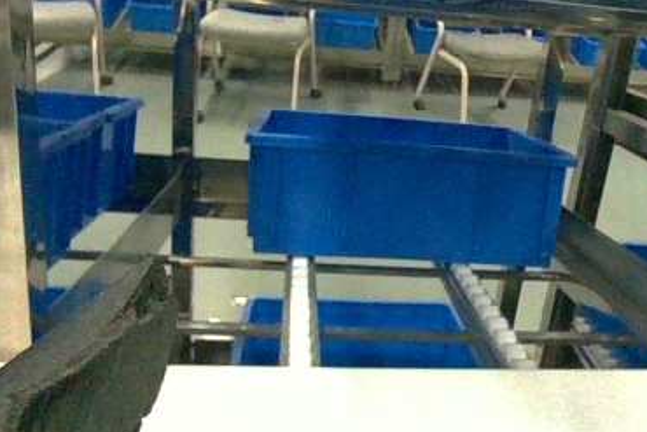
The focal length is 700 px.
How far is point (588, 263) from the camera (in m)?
1.067
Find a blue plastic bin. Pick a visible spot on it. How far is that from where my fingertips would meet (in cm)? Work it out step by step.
Where the fingertips would meet: at (465, 284), depth ≈ 10.1 cm
Blue plastic bin: at (343, 184), depth ≈ 98.8 cm
Forward = object depth - fingertip depth = 98.8 - 10.1 = 88.7 cm
Right of the fingertips ≈ -9.2 cm
Down from the fingertips ≈ 6.0 cm
Distance = √(forward² + right² + down²) = √(88.7² + (-9.2)² + 6.0²) = 89.4 cm
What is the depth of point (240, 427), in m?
0.505
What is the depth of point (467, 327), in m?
0.885
